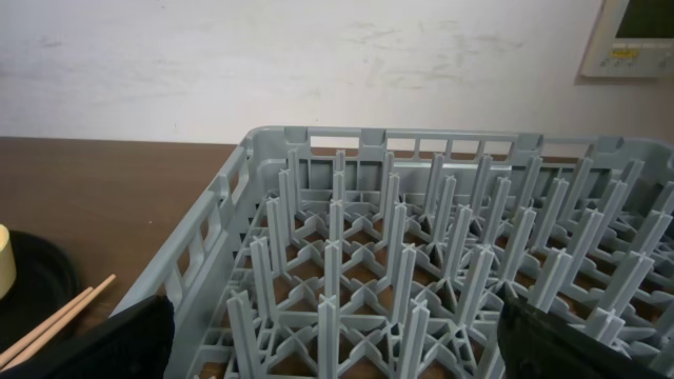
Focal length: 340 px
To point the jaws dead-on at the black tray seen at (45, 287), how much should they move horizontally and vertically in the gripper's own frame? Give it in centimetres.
27.1 centimetres to the left, 14.5 centimetres down.
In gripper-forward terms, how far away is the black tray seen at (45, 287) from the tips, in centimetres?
Approx. 17.5 centimetres.
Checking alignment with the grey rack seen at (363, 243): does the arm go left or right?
Right.
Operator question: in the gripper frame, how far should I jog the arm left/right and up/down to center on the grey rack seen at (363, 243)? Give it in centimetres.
3.1 centimetres to the right, 13.9 centimetres down.
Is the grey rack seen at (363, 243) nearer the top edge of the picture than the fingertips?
Yes.
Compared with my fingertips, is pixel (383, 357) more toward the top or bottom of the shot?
Bottom.
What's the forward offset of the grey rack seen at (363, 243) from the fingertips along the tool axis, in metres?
Approx. 0.243 metres.
